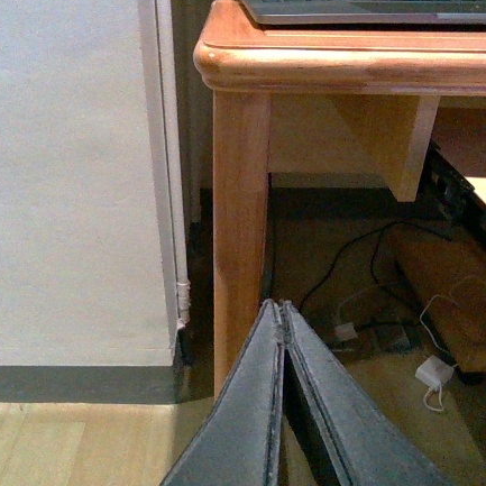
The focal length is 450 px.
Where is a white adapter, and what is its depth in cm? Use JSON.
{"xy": [433, 373], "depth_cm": 97.8}
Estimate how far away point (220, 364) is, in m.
0.420
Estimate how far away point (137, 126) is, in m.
0.605
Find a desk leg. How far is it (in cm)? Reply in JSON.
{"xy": [241, 115], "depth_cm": 28.6}
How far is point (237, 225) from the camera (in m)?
0.334
